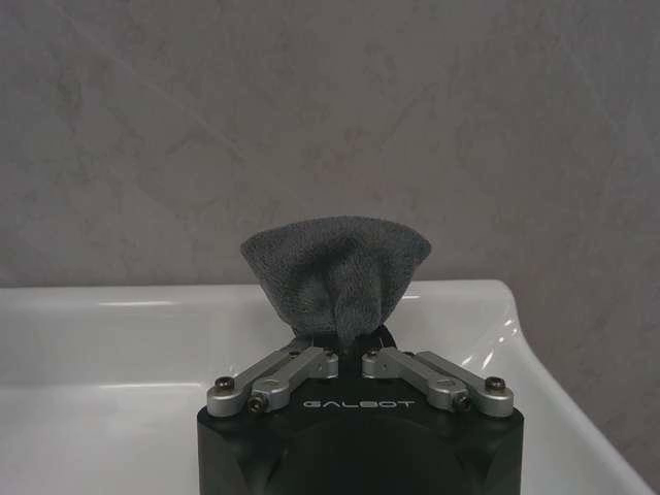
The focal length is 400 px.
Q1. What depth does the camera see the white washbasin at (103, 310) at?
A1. The white washbasin at (103, 310) sits about 27.8 cm away.

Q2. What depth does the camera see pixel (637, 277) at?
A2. Pixel (637, 277) sits about 35.2 cm away.

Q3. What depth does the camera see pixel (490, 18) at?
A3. Pixel (490, 18) sits about 24.6 cm away.

